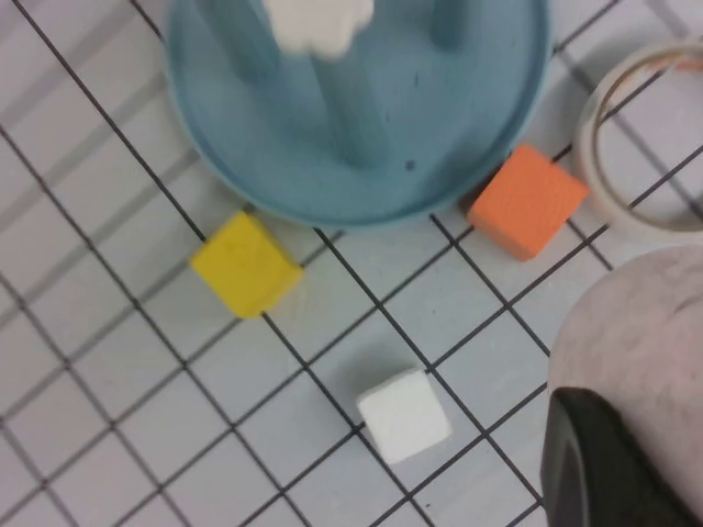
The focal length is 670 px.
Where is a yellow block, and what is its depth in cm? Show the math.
Location: (249, 271)
Edge pixels: (215, 235), (278, 299)
Span in the image = √((278 - 215)² + (299 - 235)²) = 90 px
Physical span ≈ 4.2 cm
Depth = focal length × physical span / span in the image = 670 × 4.2 / 90 = 31.3 cm
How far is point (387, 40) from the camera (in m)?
0.336
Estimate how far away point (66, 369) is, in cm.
36.5
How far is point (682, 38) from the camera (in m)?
0.307
